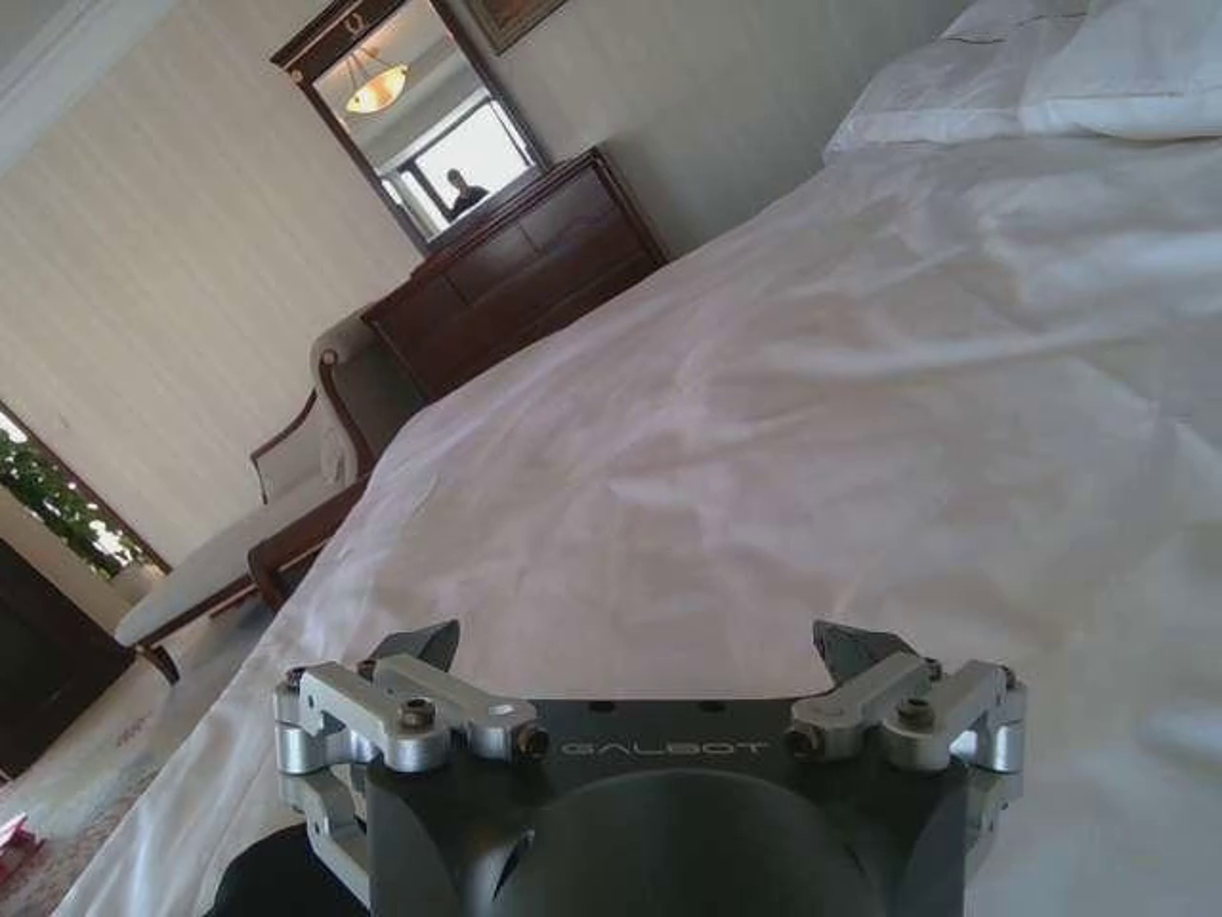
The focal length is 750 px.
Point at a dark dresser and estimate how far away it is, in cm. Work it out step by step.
Position in the image: (541, 258)
Edges: (396, 354), (631, 201)
Apparent span = sqrt((631 - 396)^2 + (354 - 201)^2) = 280 px
Actual span ≈ 114.3 cm
Distance from the camera = focal length * actual span / apparent span = 750 * 114.3 / 280 = 306.2 cm
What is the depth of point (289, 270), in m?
3.49
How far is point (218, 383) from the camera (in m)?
3.75
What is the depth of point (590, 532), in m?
0.61
